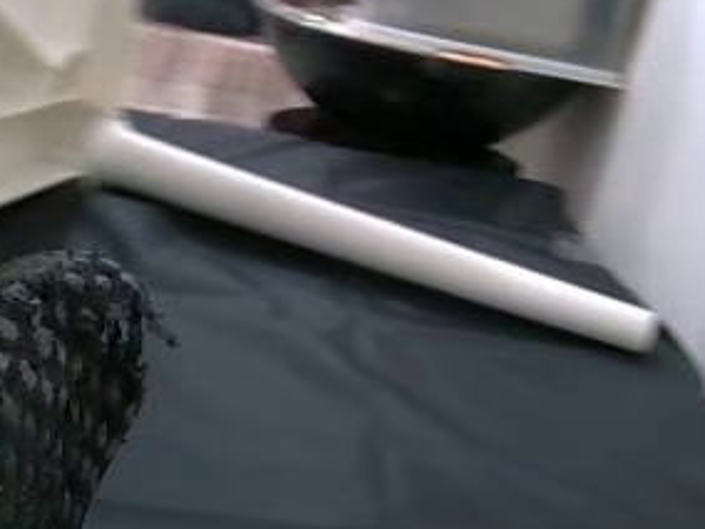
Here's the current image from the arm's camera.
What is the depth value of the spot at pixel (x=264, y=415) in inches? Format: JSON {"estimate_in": 17.4}
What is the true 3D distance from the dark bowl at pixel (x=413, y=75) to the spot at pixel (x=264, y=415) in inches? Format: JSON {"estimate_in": 21.4}
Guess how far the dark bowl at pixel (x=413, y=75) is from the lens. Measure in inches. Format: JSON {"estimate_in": 36.2}
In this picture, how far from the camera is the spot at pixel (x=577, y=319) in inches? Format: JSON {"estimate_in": 23.6}
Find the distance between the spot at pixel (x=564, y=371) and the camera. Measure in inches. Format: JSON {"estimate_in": 21.8}
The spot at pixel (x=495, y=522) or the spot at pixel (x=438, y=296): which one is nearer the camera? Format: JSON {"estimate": "spot at pixel (x=495, y=522)"}
